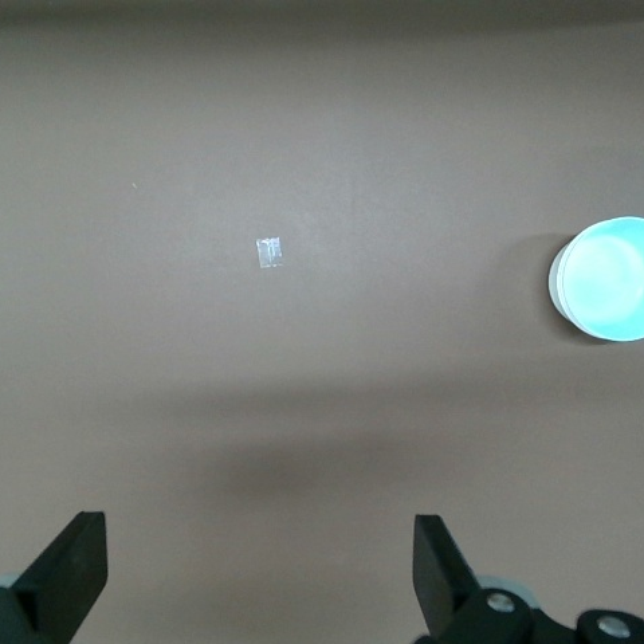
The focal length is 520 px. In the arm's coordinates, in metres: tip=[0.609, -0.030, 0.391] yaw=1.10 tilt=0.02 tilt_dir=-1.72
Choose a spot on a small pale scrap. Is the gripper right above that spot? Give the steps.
Small pale scrap: pixel (269, 247)
Spot straight below the gripper: (294, 350)
Gap right in the image ≈ -0.026 m
Gap up in the image ≈ 0.110 m
Image right, in the arm's axes = (cos(yaw), sin(yaw)) = (cos(1.10), sin(1.10)) = (0.454, 0.891)
Image up, in the arm's axes = (-sin(yaw), cos(yaw)) = (-0.891, 0.454)
Move = gap right * image right + gap up * image up = -0.026 * (0.454, 0.891) + 0.110 * (-0.891, 0.454) = (-0.110, 0.027) m
New position = tip + move = (0.609, -0.030) + (-0.110, 0.027) = (0.499, -0.003) m
Distance to move = sqrt((-0.110)^2 + 0.027^2) = 0.113 m
Lined up (within 0.02 m)? 0.113 >= 0.02, so no
